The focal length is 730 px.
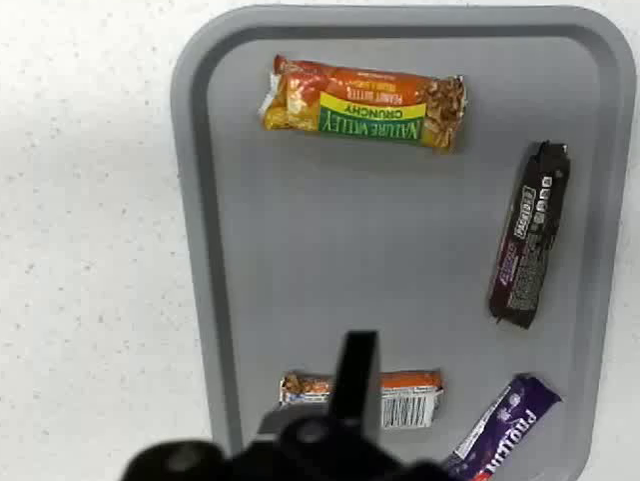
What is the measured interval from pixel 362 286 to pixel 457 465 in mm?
178

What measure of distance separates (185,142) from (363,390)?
345mm

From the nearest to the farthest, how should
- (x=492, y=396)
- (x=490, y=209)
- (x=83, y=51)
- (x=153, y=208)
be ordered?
(x=83, y=51)
(x=153, y=208)
(x=490, y=209)
(x=492, y=396)

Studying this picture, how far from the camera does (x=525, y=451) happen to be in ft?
1.956

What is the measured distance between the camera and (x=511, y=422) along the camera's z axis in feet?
1.824

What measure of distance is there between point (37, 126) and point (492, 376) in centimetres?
36.0

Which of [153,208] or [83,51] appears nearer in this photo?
[83,51]

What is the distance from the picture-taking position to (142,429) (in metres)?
0.535

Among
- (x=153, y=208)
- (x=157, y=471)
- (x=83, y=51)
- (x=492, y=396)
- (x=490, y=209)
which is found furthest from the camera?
(x=492, y=396)

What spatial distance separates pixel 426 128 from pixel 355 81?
53 millimetres

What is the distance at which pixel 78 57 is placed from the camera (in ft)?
1.460

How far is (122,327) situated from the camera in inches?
19.90

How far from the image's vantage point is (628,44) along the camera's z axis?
1.601ft

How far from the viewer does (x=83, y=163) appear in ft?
1.528

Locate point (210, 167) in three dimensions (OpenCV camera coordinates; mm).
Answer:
(-66, -45, 471)

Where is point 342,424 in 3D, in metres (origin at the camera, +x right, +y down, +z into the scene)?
(0.004, 0.029, 0.113)

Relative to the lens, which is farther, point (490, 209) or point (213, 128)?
point (490, 209)

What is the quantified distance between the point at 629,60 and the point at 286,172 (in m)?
0.245

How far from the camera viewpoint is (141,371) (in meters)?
0.519

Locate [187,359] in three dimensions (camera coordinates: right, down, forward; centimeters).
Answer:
(-9.0, 8.2, 52.1)

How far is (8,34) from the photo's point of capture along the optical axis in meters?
0.437

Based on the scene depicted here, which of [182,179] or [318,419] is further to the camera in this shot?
[182,179]

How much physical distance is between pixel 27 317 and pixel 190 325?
3.83 inches
